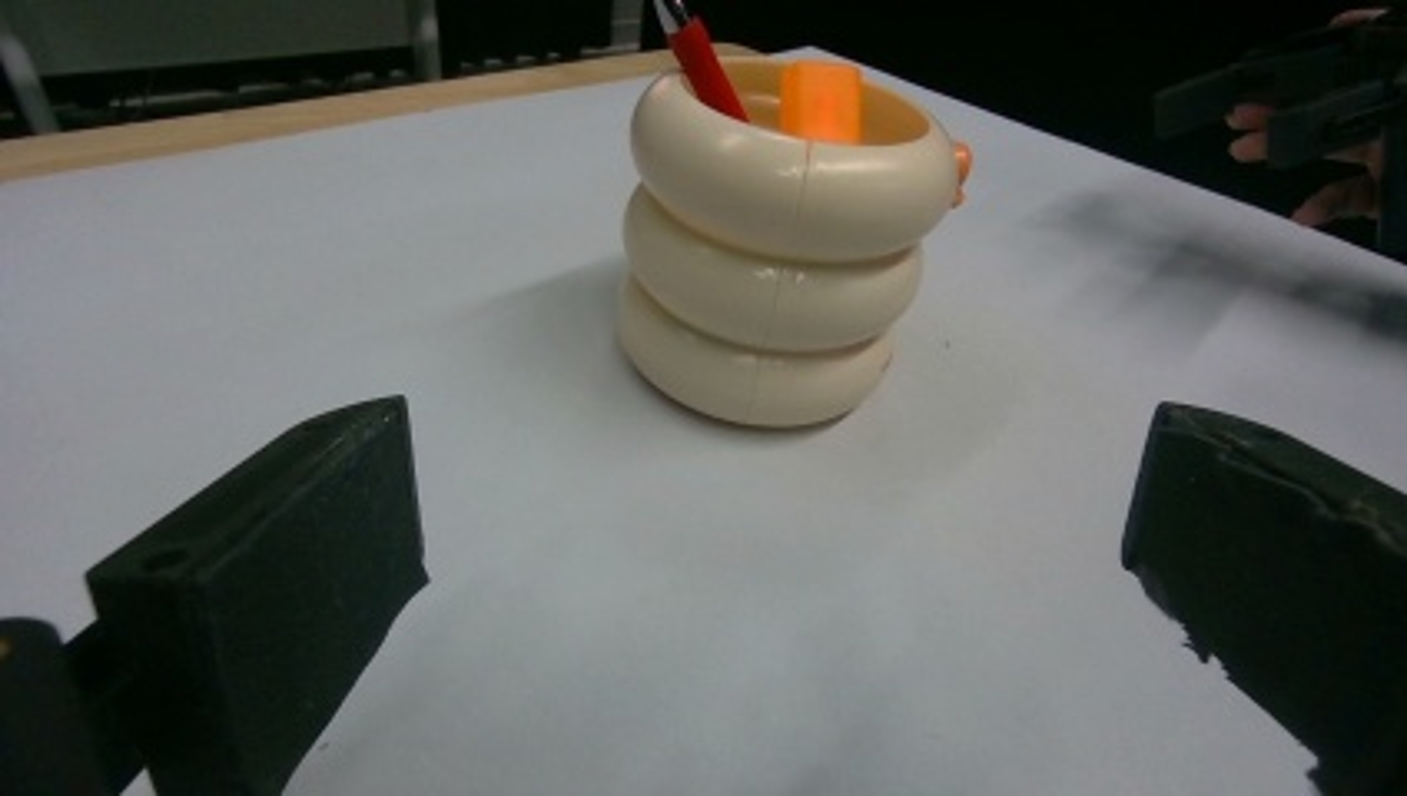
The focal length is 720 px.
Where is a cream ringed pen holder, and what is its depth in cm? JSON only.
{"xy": [778, 223], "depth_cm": 19.7}
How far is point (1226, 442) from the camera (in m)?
0.072
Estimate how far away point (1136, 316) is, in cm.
35.9
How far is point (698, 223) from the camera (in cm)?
20.7
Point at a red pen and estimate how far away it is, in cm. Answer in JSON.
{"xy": [691, 41], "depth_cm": 21.1}
